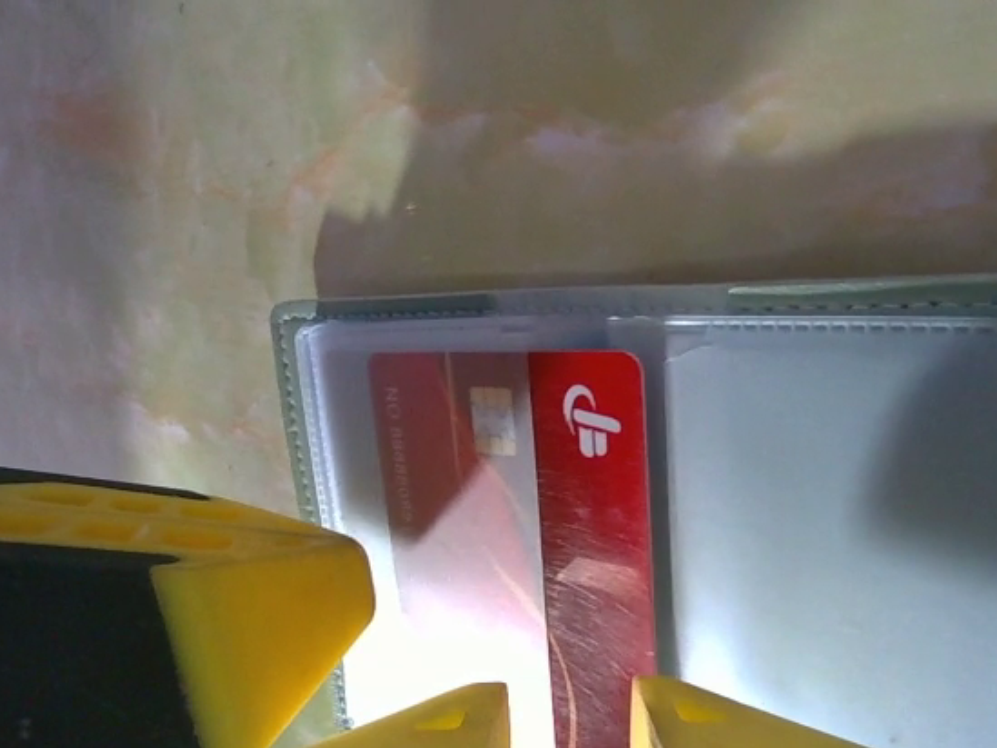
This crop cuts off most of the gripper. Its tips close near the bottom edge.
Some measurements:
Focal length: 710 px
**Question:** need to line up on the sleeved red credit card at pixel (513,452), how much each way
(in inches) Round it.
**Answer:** Move 0 in left and 1 in up to align with the sleeved red credit card.

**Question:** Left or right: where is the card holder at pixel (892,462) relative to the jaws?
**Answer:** Easy: right.

